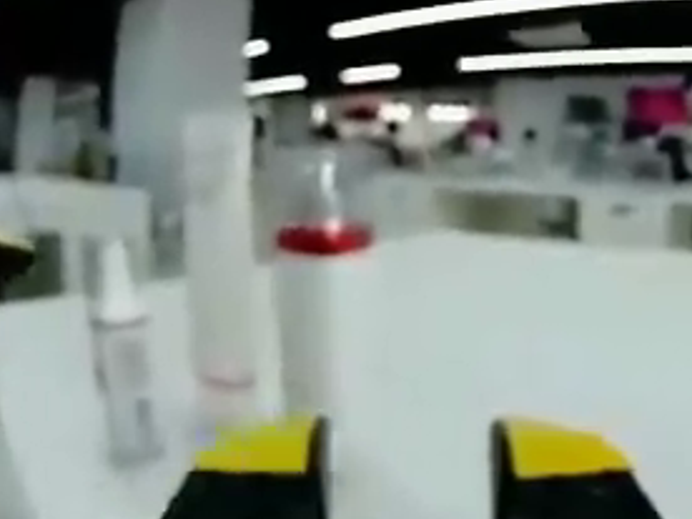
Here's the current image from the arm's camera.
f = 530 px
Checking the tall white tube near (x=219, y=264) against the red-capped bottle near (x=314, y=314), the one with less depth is the red-capped bottle.
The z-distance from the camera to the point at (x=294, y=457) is 0.1 m.
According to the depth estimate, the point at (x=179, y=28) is 3.9 m from the camera.
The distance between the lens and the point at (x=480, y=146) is 4.5 m.
